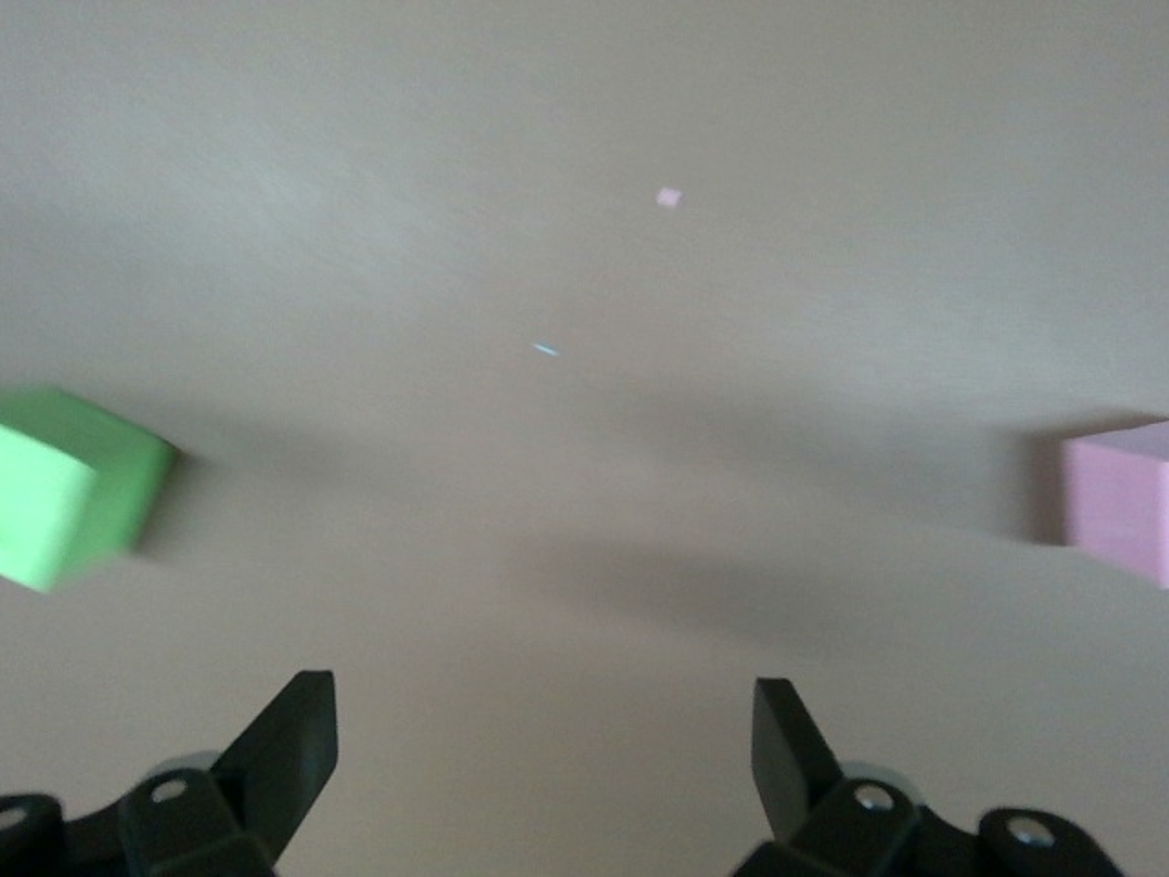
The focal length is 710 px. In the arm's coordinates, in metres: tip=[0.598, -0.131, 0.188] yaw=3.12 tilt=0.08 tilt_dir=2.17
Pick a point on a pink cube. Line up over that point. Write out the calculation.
Pink cube: at (1115, 470)
Going straight down, the gripper lands at: (550, 510)
Offset right in the image ≈ 0.272 m
Offset up in the image ≈ 0.019 m
Image right, in the arm's axes = (cos(yaw), sin(yaw)) = (cos(3.12), sin(3.12)) = (-1.000, 0.022)
Image up, in the arm's axes = (-sin(yaw), cos(yaw)) = (-0.022, -1.000)
Move = offset right × image right + offset up × image up = 0.272 × (-1.000, 0.022) + 0.019 × (-0.022, -1.000) = (-0.272, -0.013) m
Goal = tip + move = (0.598, -0.131) + (-0.272, -0.013) = (0.326, -0.144) m
Length of the move = √((-0.272)² + (-0.013)²) = 0.272 m
Already lined up (within 0.02 m)? 0.272 ≥ 0.02, so no
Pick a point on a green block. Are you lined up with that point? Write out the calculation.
Green block: at (83, 474)
Going straight down, the gripper lands at: (550, 510)
Offset right in the image ≈ -0.190 m
Offset up in the image ≈ 0.035 m
Image right, in the arm's axes = (cos(yaw), sin(yaw)) = (cos(3.12), sin(3.12)) = (-1.000, 0.022)
Image up, in the arm's axes = (-sin(yaw), cos(yaw)) = (-0.022, -1.000)
Move = offset right × image right + offset up × image up = -0.190 × (-1.000, 0.022) + 0.035 × (-0.022, -1.000) = (0.189, -0.039) m
Goal = tip + move = (0.598, -0.131) + (0.189, -0.039) = (0.787, -0.170) m
Length of the move = √(0.189² + (-0.039)²) = 0.193 m
Lined up (within 0.02 m)? 0.193 ≥ 0.02, so no
